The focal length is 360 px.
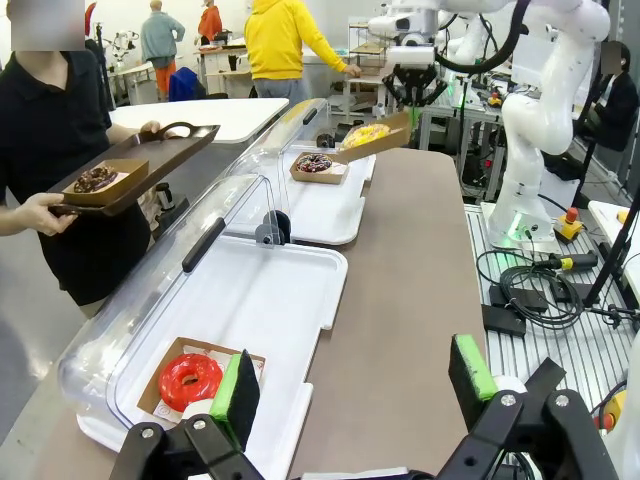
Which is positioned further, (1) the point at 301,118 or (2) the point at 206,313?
(1) the point at 301,118

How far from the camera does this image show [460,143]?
2.479 metres

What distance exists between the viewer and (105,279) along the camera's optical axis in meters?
0.807

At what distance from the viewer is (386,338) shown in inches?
21.10

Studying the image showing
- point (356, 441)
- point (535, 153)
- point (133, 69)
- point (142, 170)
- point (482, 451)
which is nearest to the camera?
point (482, 451)

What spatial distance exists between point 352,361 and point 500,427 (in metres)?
0.442

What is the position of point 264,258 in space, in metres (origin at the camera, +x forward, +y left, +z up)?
(0.673, 0.102, -0.025)

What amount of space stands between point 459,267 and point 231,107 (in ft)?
4.542

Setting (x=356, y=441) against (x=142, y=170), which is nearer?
(x=356, y=441)

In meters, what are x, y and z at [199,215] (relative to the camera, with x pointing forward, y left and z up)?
(0.491, 0.168, 0.042)

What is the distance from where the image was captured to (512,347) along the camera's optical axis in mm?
673

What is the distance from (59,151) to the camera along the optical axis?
0.602m

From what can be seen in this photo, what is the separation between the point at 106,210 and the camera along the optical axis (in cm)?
51.9

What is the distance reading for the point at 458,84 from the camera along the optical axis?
2.494m

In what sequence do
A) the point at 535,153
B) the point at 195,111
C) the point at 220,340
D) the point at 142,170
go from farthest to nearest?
the point at 195,111 > the point at 535,153 > the point at 142,170 > the point at 220,340

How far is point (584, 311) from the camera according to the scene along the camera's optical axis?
72.0 cm

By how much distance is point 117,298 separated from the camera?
1.241 feet

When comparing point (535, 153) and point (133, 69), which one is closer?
point (535, 153)

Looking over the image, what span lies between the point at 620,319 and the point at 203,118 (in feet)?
5.502

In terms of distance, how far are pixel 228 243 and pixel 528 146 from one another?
2.622ft

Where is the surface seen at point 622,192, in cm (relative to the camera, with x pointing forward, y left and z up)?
(270.9, -306.2, 53.3)

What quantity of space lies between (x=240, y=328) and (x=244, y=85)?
163.03 inches

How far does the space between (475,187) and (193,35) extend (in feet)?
13.422
